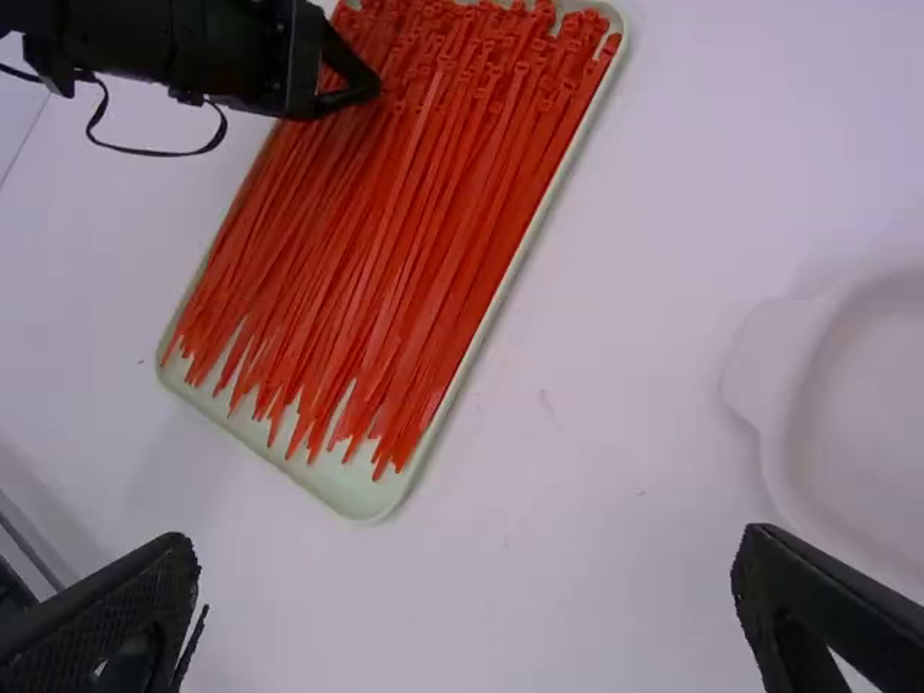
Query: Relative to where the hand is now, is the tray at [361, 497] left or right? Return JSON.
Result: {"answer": "left"}
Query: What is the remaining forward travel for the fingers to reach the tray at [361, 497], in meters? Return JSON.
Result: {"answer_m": 0.213}
